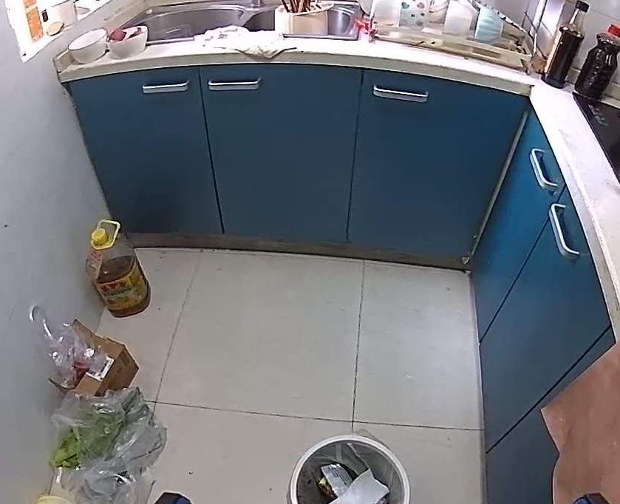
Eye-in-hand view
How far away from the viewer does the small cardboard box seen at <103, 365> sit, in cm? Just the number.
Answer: 116.6
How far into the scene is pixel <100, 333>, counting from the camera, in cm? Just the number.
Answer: 142.7
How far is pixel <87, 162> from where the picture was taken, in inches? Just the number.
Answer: 51.8
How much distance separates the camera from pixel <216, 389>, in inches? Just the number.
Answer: 50.0
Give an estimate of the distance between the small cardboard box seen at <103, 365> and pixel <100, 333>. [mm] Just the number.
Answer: 296
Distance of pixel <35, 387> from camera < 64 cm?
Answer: no
